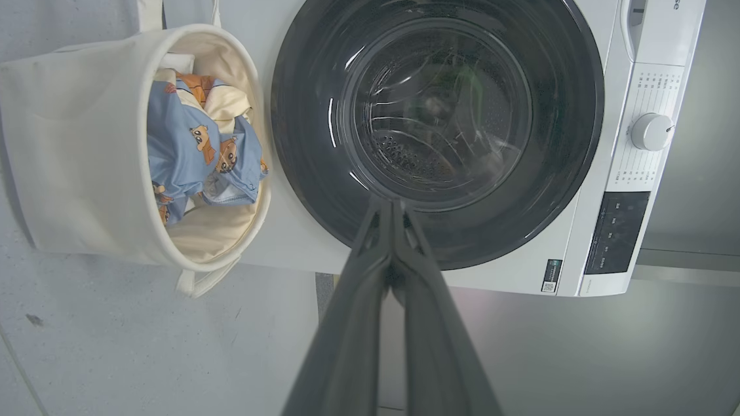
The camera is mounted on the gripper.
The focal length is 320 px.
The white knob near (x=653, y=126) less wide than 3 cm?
nope

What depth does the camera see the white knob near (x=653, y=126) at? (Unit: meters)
0.451 m

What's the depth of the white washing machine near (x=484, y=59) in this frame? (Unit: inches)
19.0 in

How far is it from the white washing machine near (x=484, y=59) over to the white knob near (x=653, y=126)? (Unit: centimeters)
26.0 cm

